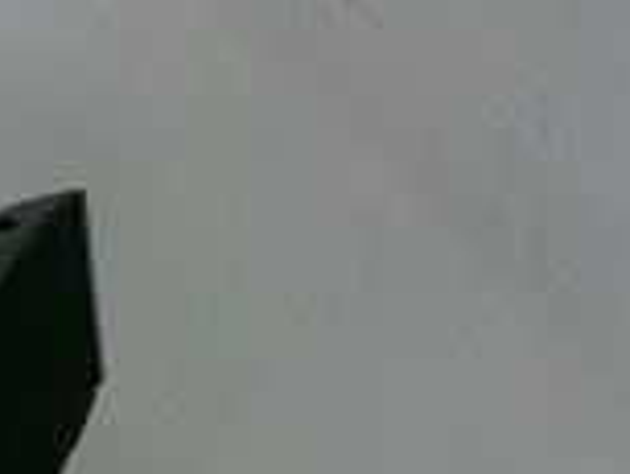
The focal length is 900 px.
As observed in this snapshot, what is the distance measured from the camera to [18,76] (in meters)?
0.25

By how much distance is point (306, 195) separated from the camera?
25.1 centimetres

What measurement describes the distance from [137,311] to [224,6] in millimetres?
89

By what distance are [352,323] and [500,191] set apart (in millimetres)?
55

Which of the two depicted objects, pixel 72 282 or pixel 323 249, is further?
pixel 323 249

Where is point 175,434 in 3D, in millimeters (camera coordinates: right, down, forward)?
(-40, 56, 259)

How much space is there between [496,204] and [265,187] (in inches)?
2.54

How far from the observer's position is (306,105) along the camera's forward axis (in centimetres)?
24.9

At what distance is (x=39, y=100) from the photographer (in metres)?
0.25

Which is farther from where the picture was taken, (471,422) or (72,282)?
(471,422)

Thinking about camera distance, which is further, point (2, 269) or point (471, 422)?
point (471, 422)

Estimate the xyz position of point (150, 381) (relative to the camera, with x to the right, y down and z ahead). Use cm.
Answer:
(-4.7, 4.1, 25.8)

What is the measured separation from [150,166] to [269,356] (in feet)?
0.21

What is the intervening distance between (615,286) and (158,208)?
0.426ft

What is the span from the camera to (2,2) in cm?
25.0

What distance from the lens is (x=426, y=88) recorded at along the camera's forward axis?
24.7 centimetres

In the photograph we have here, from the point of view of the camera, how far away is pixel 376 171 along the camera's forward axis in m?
0.25

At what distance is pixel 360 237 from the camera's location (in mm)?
251

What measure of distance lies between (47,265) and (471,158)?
0.568ft

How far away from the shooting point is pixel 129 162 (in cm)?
25.3

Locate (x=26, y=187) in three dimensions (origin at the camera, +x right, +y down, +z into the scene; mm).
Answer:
(-82, -14, 255)
